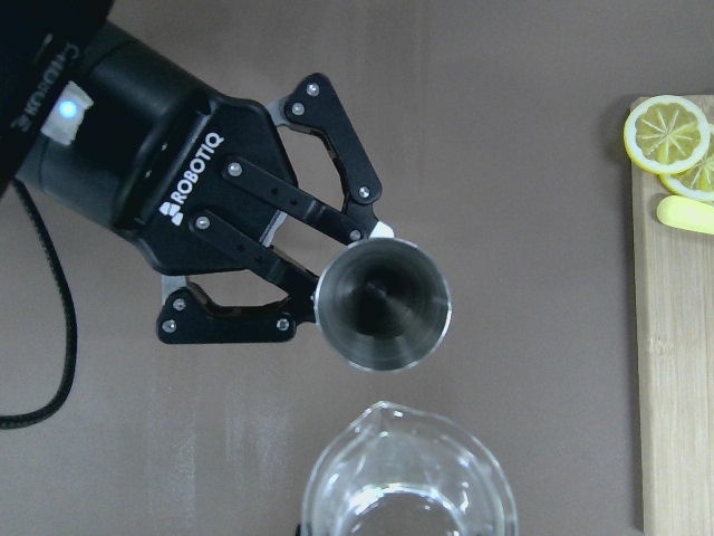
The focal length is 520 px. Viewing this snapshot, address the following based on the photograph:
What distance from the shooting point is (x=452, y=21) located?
1.380 ft

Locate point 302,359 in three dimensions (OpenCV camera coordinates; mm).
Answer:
(-45, 75, 417)

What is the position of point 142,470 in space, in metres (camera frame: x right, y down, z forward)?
(-0.177, 0.168, 0.423)

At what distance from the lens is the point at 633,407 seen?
39.1 cm

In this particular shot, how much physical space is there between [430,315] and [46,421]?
0.398 metres

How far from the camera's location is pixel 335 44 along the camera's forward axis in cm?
42.9

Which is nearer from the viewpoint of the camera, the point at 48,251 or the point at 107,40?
the point at 107,40

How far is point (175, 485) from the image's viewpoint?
42.0 cm

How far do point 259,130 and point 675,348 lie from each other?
13.33 inches

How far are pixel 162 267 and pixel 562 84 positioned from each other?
1.132 feet

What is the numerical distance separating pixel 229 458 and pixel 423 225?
0.245m

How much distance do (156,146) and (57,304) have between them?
317mm

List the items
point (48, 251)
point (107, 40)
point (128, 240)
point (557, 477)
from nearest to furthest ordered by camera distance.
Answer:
point (107, 40)
point (128, 240)
point (48, 251)
point (557, 477)

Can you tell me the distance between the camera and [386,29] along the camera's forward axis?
1.395 feet

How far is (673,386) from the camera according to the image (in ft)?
1.227

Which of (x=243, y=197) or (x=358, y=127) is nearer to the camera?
(x=243, y=197)

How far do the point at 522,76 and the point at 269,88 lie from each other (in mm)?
207

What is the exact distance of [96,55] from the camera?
0.182m

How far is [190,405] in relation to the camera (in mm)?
423

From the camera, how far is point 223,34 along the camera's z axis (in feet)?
1.437

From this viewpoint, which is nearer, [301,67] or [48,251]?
[48,251]

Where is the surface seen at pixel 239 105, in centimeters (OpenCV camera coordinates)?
(-4.7, -6.4, 20.5)

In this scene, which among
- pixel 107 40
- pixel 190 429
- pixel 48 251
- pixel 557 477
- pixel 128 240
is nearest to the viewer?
pixel 107 40
